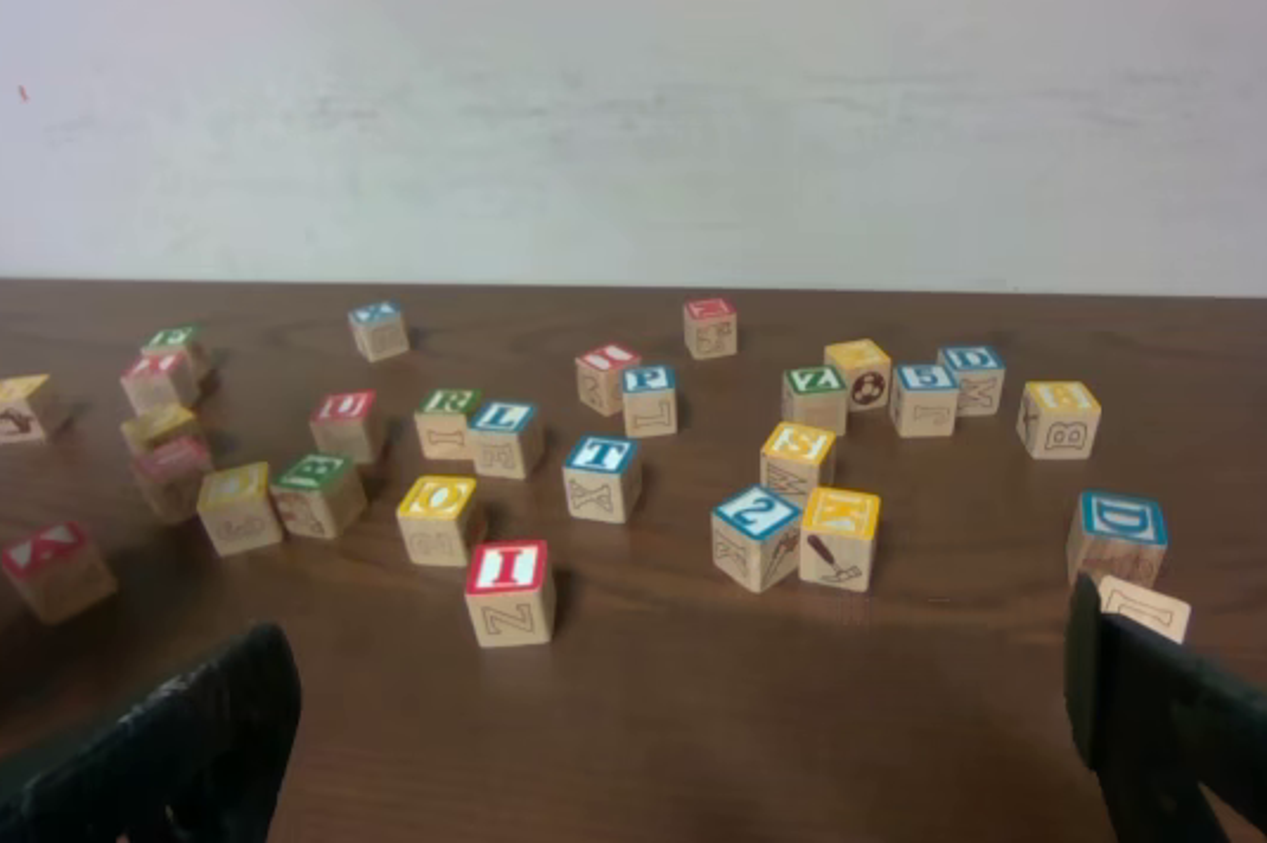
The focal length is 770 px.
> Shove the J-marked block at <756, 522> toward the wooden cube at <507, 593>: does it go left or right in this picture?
left
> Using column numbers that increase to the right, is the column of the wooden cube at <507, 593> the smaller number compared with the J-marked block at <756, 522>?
yes
